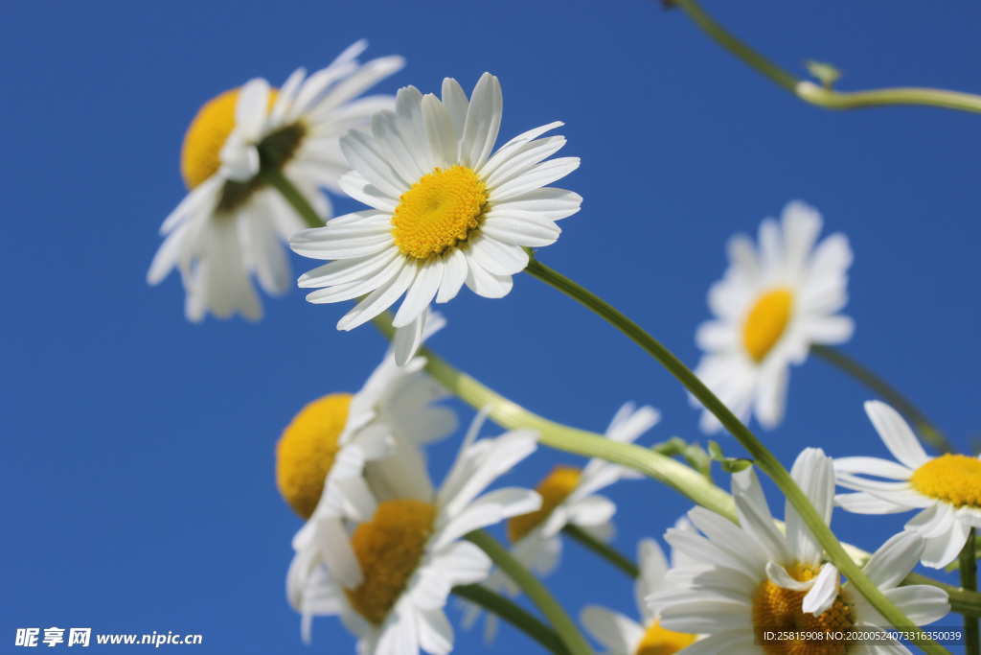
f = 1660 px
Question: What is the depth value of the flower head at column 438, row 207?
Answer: It's about 0.205 meters away.

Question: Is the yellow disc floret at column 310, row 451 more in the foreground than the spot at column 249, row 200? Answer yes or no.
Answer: Yes.

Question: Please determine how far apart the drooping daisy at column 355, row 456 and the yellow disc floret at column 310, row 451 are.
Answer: Roughly 0.019 meters in a straight line.

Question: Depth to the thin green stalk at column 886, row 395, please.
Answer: The thin green stalk at column 886, row 395 sits about 0.314 meters away.

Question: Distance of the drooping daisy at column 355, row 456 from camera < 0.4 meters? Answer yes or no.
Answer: Yes.

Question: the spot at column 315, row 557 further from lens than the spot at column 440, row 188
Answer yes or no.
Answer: Yes.

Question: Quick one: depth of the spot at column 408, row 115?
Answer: Around 0.207 meters.

